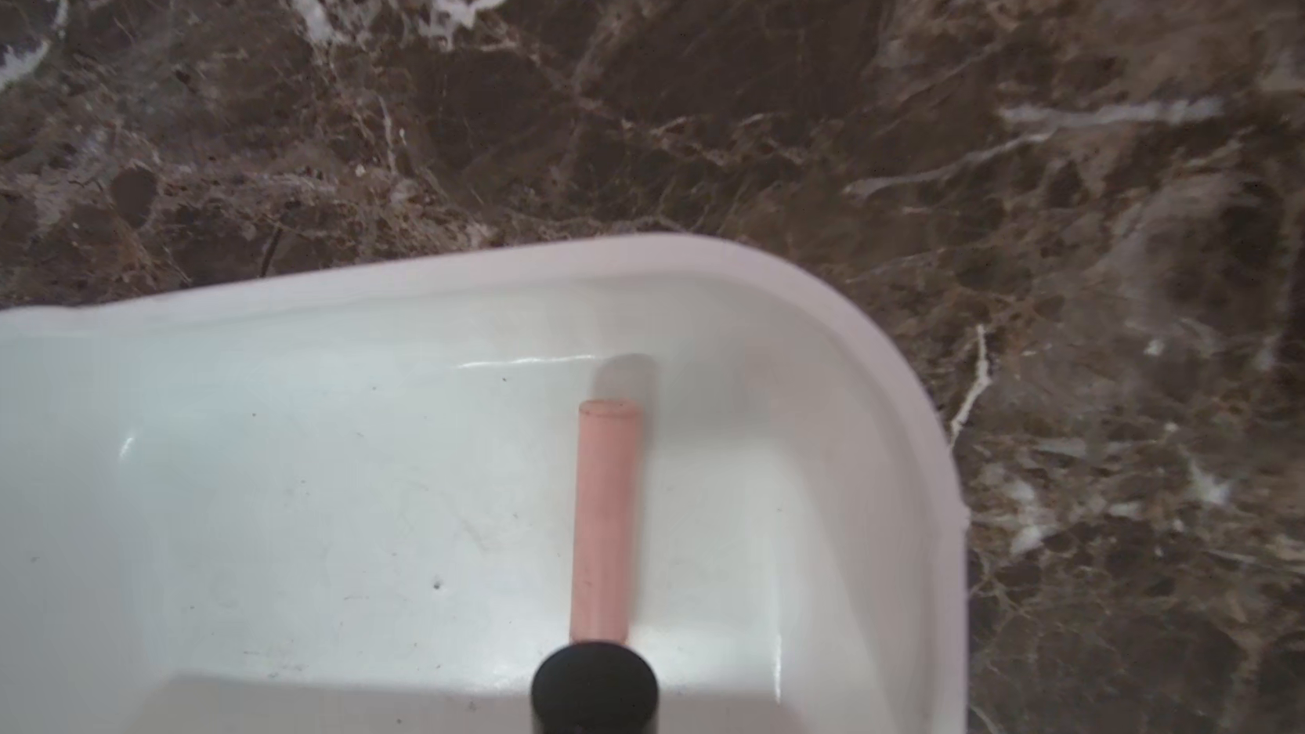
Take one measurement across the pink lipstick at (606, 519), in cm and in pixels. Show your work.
Physical span: about 1.8 cm
Edges: (574, 518), (636, 521)
Span in pixels = sqrt((636 - 574)^2 + (521 - 518)^2) = 62 px
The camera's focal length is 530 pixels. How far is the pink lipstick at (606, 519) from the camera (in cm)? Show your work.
Distance from the camera = focal length * physical span / span in pixels = 530 * 1.8 / 62 = 15.4 cm
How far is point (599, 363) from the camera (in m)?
0.147
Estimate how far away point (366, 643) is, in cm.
17.6
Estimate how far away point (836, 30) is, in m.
0.131
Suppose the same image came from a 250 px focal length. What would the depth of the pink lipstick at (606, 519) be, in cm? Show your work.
Distance from the camera = focal length * physical span / span in pixels = 250 * 1.8 / 62 = 7.3 cm
